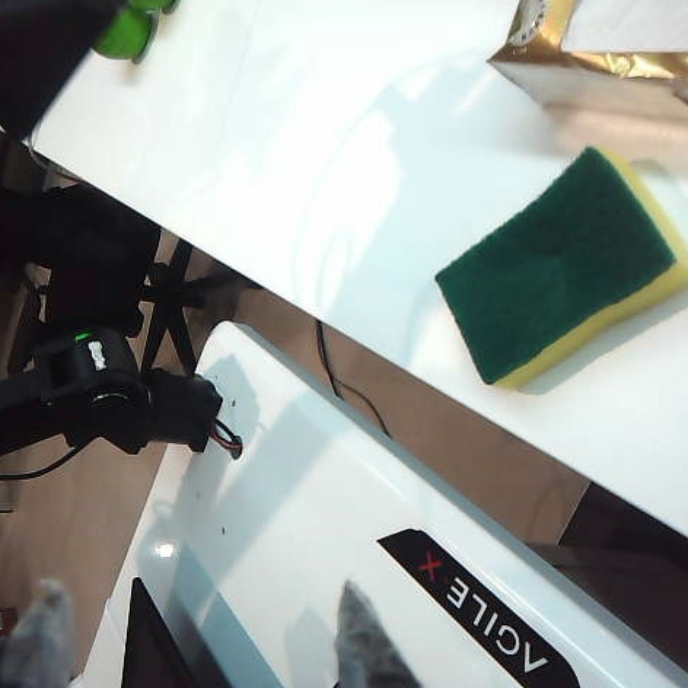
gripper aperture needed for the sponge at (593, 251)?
Looks like 6.8 cm.
